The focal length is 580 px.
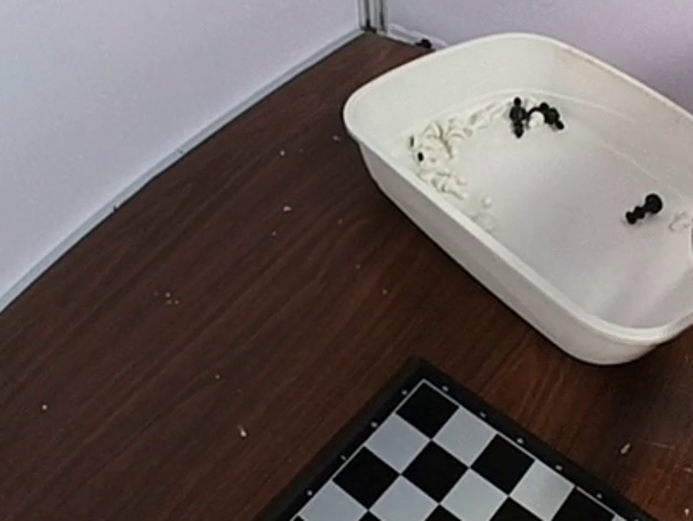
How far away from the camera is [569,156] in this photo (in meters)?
0.555

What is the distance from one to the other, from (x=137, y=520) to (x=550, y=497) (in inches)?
11.02

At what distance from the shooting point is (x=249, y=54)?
67.2 centimetres

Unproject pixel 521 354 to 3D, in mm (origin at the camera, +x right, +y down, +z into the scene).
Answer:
(131, 69, 416)

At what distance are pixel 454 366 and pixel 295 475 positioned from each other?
0.457ft

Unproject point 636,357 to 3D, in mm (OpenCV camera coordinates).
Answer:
(207, 66, 374)

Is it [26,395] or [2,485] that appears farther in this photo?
[26,395]

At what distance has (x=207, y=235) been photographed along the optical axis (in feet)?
1.739

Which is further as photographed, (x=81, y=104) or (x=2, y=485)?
(x=81, y=104)

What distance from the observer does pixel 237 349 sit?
44.4 cm

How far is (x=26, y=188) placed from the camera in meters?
0.512

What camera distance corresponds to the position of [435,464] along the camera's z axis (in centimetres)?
35.0

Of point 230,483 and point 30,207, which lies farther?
point 30,207

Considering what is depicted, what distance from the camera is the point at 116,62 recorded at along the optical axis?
53.7cm

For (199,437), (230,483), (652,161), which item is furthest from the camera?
(652,161)

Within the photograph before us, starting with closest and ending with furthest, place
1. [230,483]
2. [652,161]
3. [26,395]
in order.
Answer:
[230,483], [26,395], [652,161]

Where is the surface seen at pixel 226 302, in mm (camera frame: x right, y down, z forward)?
(-100, 34, 475)

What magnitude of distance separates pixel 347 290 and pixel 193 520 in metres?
0.216

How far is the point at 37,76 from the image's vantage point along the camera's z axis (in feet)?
1.551

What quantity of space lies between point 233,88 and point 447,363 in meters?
0.439

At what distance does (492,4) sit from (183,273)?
50.7 centimetres

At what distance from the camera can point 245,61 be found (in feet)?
2.212

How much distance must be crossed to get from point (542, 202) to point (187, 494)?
391 mm
